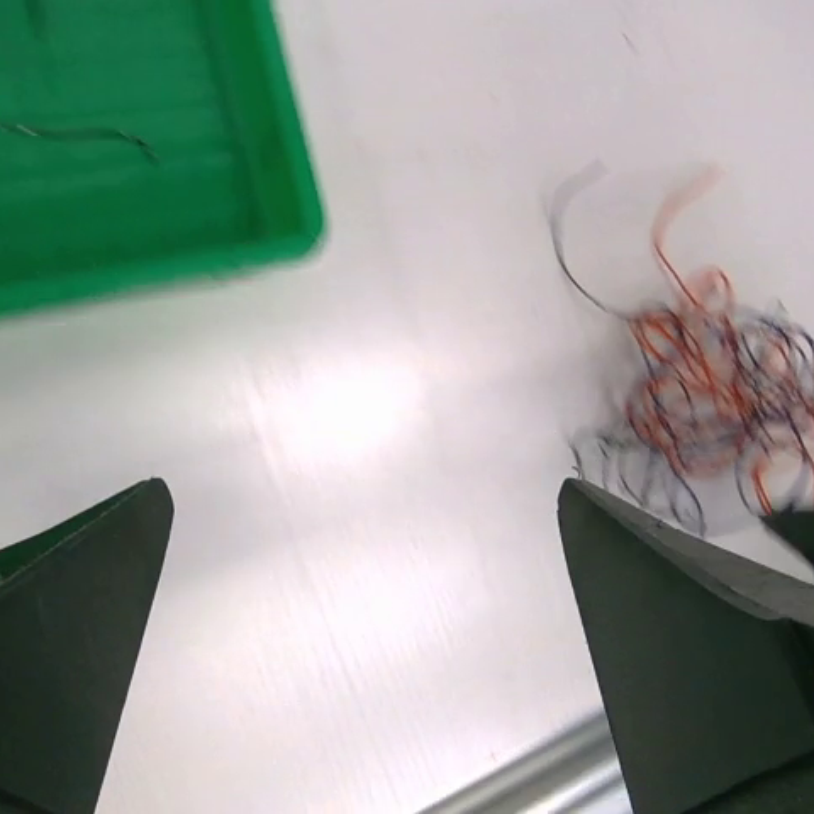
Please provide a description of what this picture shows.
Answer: The picture shows two dark gripper fingers above a shiny, pale surface, with a tangle of orange and dark strands on the right and part of a green tray holding a thin dark strand at the upper left.
With 30 centimeters more along my pointing direction, would I still be short of the green tray seen at (248, 255)? Answer yes or no.
Answer: No.
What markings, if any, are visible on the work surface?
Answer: The surface bears faint streaks that resemble scratches or scuff marks.
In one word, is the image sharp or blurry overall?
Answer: Blurry
